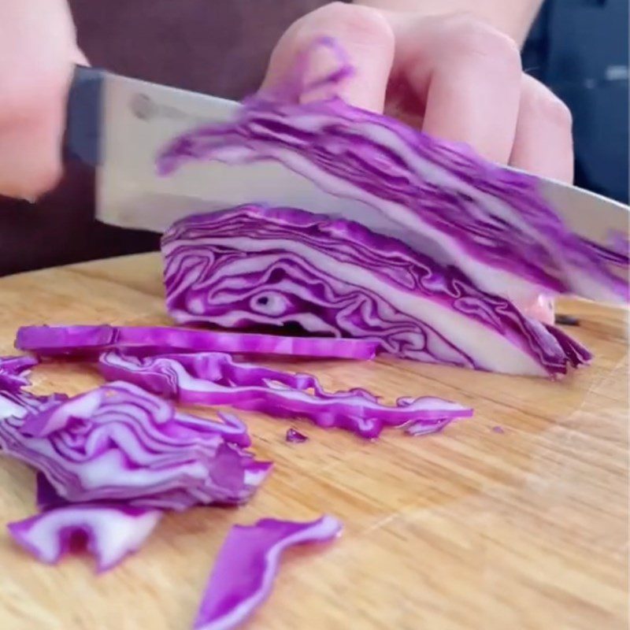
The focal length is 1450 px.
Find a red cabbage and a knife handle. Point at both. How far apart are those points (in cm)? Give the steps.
Red cabbage: at (348, 290), depth ≈ 40.3 cm
Knife handle: at (84, 116), depth ≈ 41.5 cm
Offset across the image ≈ 9.0 cm
Depth offset = 41.5 - 40.3 = 1.2 cm
Total distance = √(offset across the image² + depth offset²) = √(9.0² + 1.2²) = 9.1 cm
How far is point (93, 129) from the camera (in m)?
0.416
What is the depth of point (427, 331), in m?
0.398
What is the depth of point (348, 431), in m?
0.351
